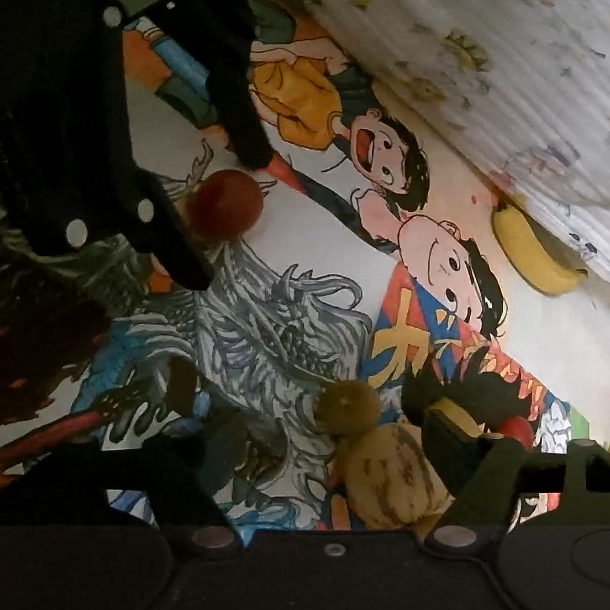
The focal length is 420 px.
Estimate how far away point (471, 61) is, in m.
0.220
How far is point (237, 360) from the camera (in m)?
0.174
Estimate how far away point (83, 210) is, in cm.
9.0
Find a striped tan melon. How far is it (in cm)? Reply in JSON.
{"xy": [393, 482], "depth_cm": 15.8}
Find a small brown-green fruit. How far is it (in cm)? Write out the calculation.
Position in the image: (348, 408)
Edge pixels: (313, 413), (381, 404)
Apparent size = √((381 - 313)² + (413 - 404)²) = 69 px
True size ≈ 3.1 cm
Depth = focal length × true size / apparent size = 420 × 3.1 / 69 = 18.9 cm
